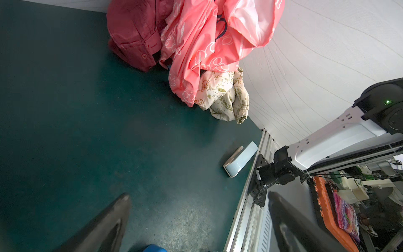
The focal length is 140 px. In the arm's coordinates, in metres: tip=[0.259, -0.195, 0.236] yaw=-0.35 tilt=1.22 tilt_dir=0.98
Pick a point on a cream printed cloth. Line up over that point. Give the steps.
Cream printed cloth: pixel (224, 95)
Spot straight below the gripper: (123, 230)
Error right in the picture ≈ 0.174 m
Error up in the picture ≈ 0.320 m
Picture right, in the arm's axes = (cos(yaw), sin(yaw)) = (cos(-0.35), sin(-0.35)) = (0.939, -0.343)
Picture up, in the arm's axes = (-sin(yaw), cos(yaw)) = (0.343, 0.939)
Move = error right × picture right + error up × picture up = 0.174 × (0.939, -0.343) + 0.320 × (0.343, 0.939) = (0.273, 0.241) m
Goal = tip + move = (0.259, -0.195) + (0.273, 0.241) = (0.532, 0.046) m
Distance to move = √(0.273² + 0.241²) = 0.364 m
Lined up to begin with (within 0.02 m)? 0.364 ≥ 0.02, so no
